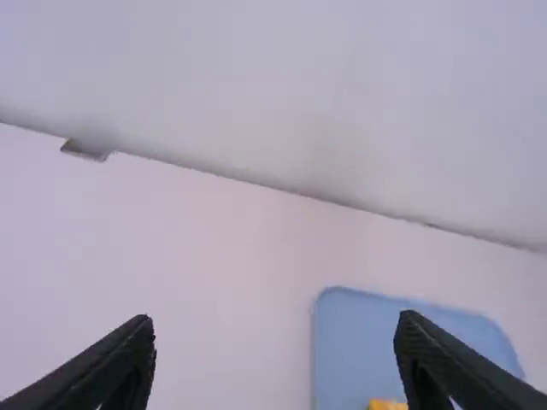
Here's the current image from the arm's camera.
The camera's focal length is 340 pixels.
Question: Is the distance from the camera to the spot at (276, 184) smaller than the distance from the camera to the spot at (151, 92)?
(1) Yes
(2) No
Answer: (2)

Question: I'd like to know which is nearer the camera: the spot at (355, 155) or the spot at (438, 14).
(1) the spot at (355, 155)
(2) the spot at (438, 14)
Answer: (2)

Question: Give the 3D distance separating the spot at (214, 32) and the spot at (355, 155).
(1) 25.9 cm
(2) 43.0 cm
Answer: (1)

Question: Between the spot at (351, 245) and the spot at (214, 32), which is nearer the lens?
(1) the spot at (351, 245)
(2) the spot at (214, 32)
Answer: (2)

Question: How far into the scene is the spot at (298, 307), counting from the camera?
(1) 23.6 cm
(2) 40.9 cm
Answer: (2)

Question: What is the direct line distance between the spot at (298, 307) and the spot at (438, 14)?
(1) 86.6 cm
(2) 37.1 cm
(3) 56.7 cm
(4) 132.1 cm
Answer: (2)

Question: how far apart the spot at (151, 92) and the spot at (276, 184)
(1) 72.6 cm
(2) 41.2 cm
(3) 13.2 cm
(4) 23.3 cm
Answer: (4)

